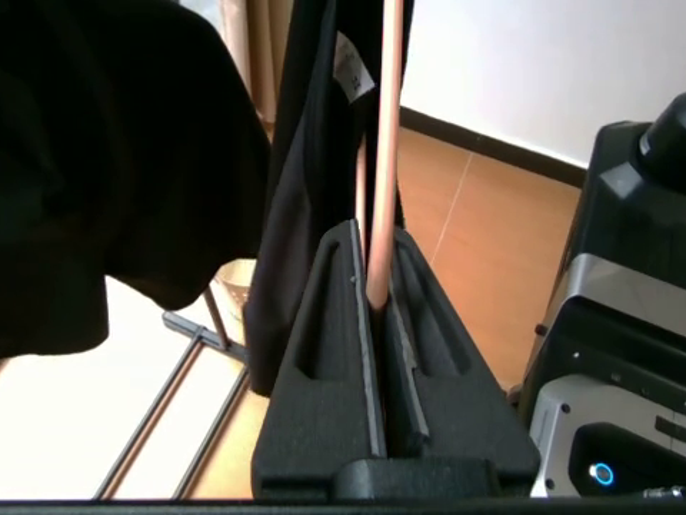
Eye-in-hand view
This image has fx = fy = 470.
Question: Give the depth of the spot at (x=453, y=105) relative to the camera. Reply in plain English.
Answer: It's roughly 1560mm from the lens.

Question: Tell me the distance from the viewpoint to the spot at (x=45, y=418). Reply in plain English.
Answer: Looks like 1139mm.

Question: Estimate the distance between the camera and the spot at (x=196, y=358). Reply in plain English.
Answer: Depth: 1257mm.

Question: How far off is the spot at (x=653, y=135) from the spot at (x=555, y=417)? Reply in plain English.
Answer: I'd say 306mm.

Question: At what distance from the camera does the spot at (x=653, y=135) appear? Reply in plain English.
Answer: It's about 474mm away.

Question: How far are the spot at (x=626, y=106) and the spot at (x=632, y=249) from each other? Reply in plain English.
Answer: Around 1081mm, point to point.

Question: Report the depth value at the spot at (x=555, y=417). Reply in plain English.
Answer: It's 388mm away.

Question: Depth reading at the spot at (x=632, y=249)? Reply in plain English.
Answer: Depth: 451mm.

